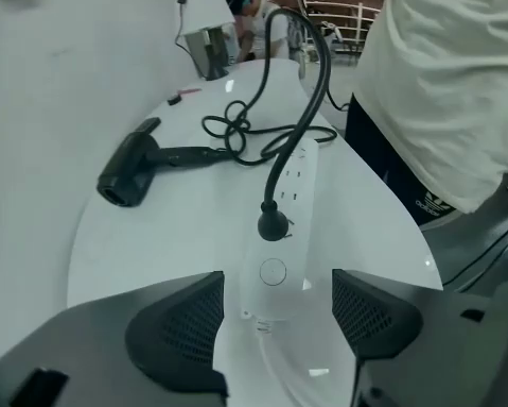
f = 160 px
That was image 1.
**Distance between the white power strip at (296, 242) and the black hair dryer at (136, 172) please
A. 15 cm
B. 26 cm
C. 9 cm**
B

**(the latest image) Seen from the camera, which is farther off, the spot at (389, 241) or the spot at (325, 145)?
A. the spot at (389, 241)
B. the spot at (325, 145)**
B

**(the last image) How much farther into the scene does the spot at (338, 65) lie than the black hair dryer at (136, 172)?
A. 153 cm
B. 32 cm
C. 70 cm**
A

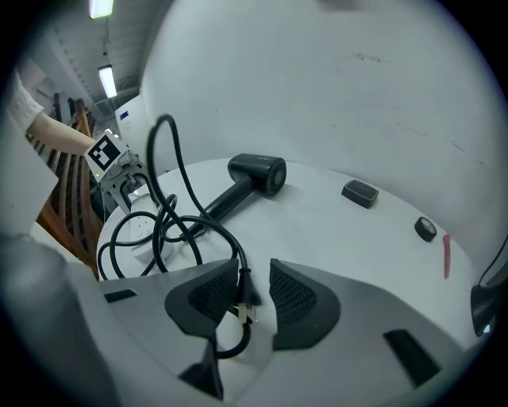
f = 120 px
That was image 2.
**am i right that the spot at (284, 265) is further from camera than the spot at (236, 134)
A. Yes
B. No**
B

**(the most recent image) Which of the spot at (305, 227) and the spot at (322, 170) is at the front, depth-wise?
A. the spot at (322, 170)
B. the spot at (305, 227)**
B

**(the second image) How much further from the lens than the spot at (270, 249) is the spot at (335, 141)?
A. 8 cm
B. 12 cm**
B

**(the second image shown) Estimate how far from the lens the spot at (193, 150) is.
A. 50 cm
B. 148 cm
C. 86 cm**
C

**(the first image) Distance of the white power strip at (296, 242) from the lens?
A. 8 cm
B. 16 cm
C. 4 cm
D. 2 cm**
B

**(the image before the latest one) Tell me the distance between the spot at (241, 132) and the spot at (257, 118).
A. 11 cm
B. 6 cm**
B

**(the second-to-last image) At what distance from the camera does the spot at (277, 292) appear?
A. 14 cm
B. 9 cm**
A

